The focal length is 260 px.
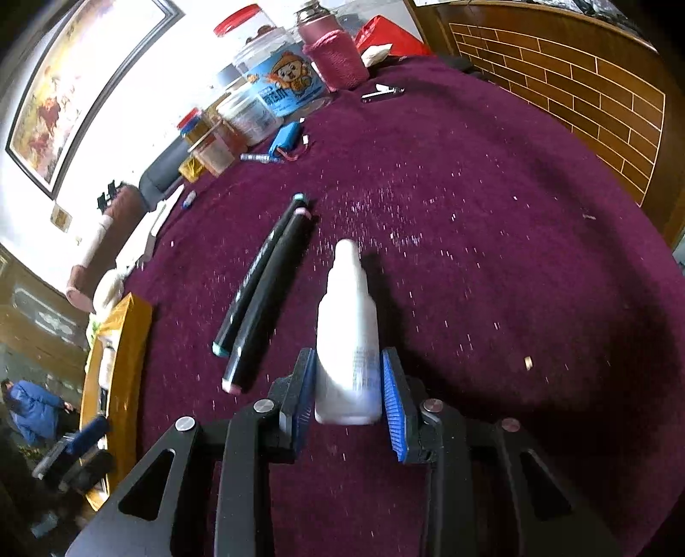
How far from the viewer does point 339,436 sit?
0.12 m

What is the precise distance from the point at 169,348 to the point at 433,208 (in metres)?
0.28

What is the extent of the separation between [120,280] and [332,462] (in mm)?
630

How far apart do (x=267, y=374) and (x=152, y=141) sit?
6.526 feet

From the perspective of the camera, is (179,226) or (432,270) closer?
(432,270)

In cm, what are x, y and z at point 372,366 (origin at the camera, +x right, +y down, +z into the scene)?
(1.2, 3.2, 11.0)

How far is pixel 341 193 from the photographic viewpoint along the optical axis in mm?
211

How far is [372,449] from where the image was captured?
0.11 meters

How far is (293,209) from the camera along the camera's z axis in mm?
208

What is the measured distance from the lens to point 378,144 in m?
0.23

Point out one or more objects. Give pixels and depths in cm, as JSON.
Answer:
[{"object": "white dropper bottle", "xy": [349, 339], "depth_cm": 11.5}, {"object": "purple tablecloth", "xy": [492, 279], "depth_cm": 12.1}]

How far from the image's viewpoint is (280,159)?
30.5 cm

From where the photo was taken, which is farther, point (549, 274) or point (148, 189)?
point (148, 189)

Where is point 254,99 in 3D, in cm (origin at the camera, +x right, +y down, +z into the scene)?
(-14.7, -31.5, 33.2)

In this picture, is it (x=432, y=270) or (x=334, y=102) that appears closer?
(x=432, y=270)

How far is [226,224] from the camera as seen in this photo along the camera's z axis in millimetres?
290

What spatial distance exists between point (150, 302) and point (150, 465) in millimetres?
361

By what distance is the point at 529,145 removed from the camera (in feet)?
0.46
